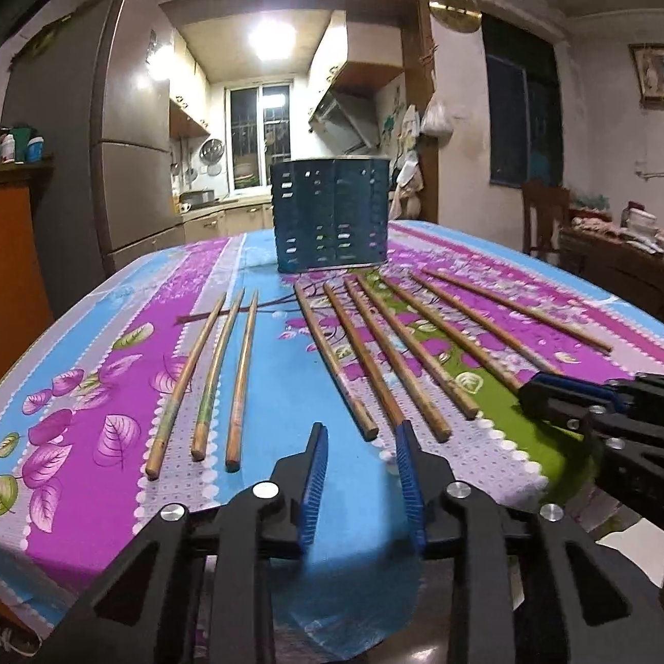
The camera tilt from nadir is 63°.
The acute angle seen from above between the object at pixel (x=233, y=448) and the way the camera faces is 7°.
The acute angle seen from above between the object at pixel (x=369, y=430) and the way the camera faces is 13°.
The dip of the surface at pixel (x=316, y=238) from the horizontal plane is 88°.
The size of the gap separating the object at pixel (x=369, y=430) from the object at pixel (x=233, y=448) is 1.5 inches.
